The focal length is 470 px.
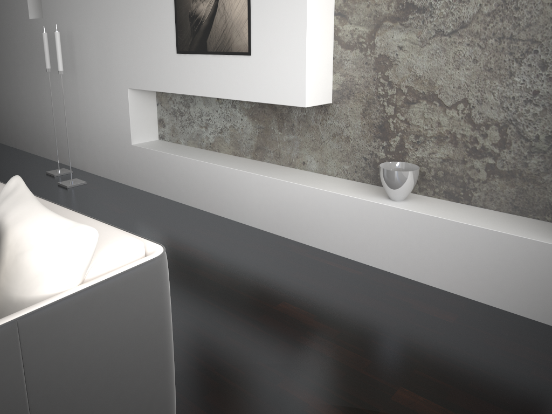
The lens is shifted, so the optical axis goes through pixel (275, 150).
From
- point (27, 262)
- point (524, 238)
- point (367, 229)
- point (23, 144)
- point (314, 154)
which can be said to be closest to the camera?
point (27, 262)

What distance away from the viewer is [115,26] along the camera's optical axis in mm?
3954

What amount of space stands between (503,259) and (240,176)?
1.72 metres

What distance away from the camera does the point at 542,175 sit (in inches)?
91.4

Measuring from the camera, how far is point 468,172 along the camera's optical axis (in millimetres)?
2549

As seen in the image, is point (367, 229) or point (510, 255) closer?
point (510, 255)

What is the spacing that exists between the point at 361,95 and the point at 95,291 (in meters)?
2.07

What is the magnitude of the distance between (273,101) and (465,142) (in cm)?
115

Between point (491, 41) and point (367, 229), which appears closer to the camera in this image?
point (491, 41)

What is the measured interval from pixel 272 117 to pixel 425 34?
1.23m

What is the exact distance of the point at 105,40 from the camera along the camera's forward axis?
13.4 ft

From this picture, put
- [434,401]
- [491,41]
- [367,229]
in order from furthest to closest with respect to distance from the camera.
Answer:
[367,229]
[491,41]
[434,401]

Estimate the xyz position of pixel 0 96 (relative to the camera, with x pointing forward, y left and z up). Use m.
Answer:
(5.75, 3.34, 0.65)

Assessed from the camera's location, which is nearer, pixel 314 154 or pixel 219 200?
pixel 314 154

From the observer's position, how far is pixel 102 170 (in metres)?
4.49

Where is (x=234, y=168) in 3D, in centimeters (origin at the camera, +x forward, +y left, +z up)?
(332, 29, -13)

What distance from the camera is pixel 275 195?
10.2 ft

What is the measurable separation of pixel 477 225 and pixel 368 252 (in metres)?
0.65

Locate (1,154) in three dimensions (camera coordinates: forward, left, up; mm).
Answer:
(5416, 3128, -50)

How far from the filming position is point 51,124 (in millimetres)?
5012

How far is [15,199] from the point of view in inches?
54.1

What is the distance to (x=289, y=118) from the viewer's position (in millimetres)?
3283

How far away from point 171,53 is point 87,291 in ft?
8.59
